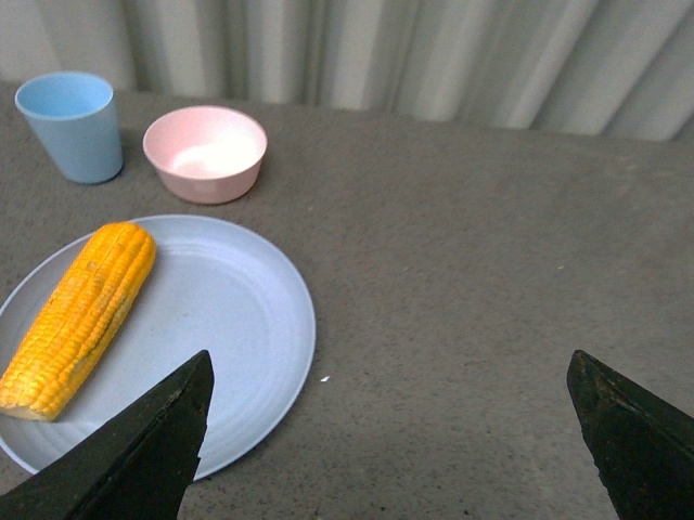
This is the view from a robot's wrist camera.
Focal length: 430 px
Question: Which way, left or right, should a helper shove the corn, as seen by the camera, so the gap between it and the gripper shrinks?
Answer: right

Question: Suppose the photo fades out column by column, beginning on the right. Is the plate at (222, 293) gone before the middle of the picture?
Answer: no

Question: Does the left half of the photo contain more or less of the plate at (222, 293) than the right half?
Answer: more

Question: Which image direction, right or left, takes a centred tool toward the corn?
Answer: left

